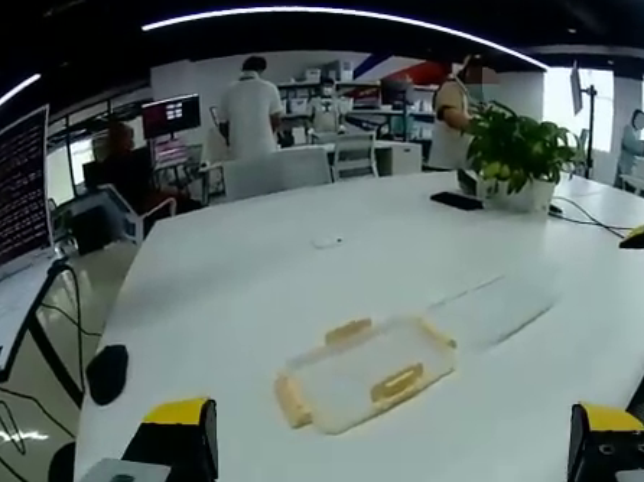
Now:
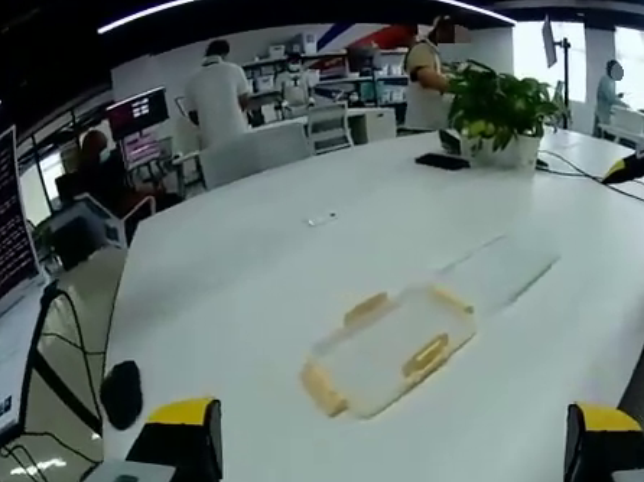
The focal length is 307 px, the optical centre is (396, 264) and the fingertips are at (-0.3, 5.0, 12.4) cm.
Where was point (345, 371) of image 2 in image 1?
[318, 388]
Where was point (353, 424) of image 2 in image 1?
[317, 439]
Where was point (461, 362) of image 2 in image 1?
[438, 394]
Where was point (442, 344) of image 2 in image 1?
[415, 374]
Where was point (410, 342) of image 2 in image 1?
[387, 369]
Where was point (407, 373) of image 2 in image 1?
[376, 397]
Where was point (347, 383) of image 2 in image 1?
[316, 399]
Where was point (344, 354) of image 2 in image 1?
[320, 371]
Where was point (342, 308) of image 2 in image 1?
[326, 328]
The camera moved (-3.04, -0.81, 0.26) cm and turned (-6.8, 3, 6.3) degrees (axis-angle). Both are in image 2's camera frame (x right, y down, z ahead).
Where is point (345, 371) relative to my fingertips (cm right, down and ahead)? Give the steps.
Same point in image 1: (318, 388)
Lens distortion: too large to triangulate
Depth ≈ 29.8 cm
Right of the camera ≈ -5.3 cm
Down from the camera ≈ 11.0 cm
Offset = (right, down, depth) − fingertips = (-5.3, 11.0, 29.8) − (-0.3, 5.0, 12.4) = (-5.0, 6.0, 17.4) cm
Between the fingers? no
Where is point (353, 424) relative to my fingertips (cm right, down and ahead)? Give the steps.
Same point in image 1: (317, 439)
Lens distortion: too large to triangulate
Depth ≈ 24.6 cm
Right of the camera ≈ -3.9 cm
Down from the camera ≈ 14.4 cm
Offset = (right, down, depth) − fingertips = (-3.9, 14.4, 24.6) − (-0.3, 5.0, 12.4) = (-3.6, 9.4, 12.2) cm
Between the fingers? no
